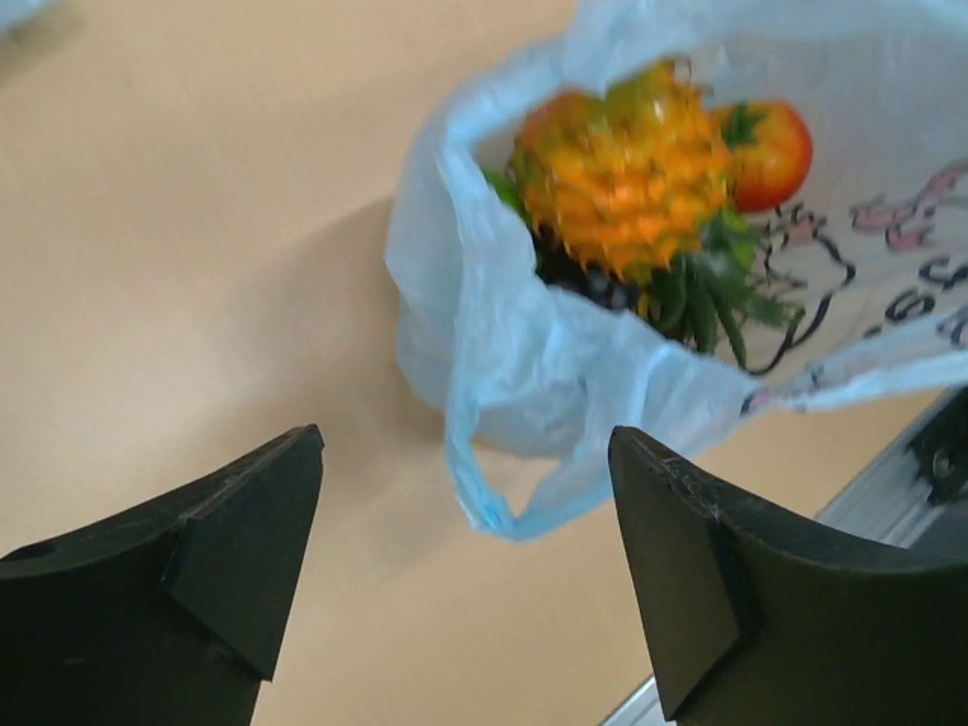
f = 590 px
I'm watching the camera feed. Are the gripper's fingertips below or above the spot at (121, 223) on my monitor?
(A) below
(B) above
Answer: A
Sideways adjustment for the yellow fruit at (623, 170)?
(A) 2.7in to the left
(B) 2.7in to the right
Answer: B
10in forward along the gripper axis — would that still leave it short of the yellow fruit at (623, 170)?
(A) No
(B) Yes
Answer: A
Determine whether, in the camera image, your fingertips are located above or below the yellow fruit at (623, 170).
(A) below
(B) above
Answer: A
